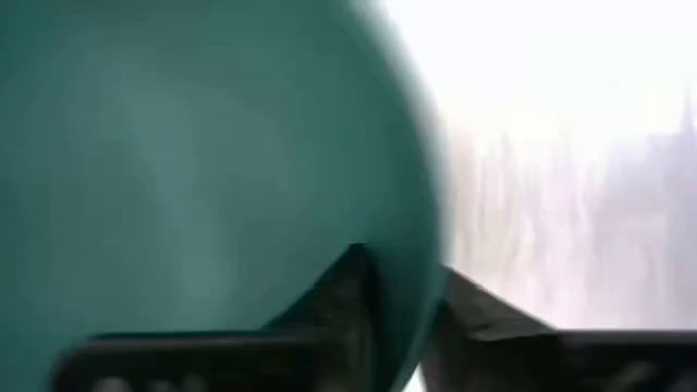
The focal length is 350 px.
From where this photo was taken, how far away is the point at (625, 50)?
around 13.6 cm
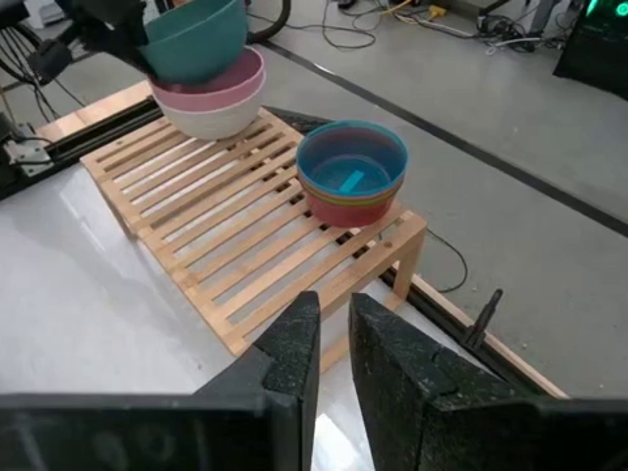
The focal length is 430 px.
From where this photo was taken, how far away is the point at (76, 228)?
around 75.6 cm
